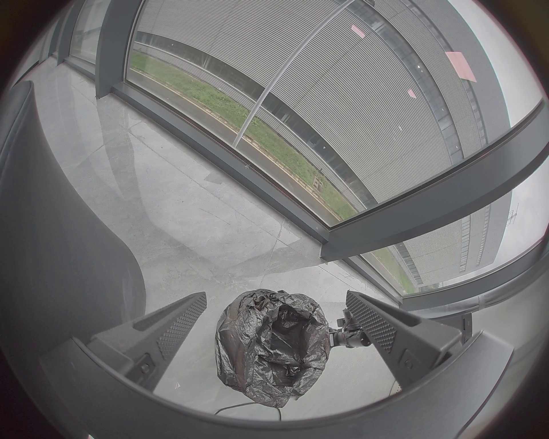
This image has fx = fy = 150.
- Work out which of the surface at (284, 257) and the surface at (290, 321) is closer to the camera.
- the surface at (290, 321)
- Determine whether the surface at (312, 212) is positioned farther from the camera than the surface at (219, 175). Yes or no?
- yes
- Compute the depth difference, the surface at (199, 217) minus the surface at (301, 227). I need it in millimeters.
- approx. -236 mm
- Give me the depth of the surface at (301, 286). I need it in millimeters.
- approx. 565 mm
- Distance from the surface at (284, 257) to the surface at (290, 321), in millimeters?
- approx. 290 mm
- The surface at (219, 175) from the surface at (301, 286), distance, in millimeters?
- approx. 550 mm
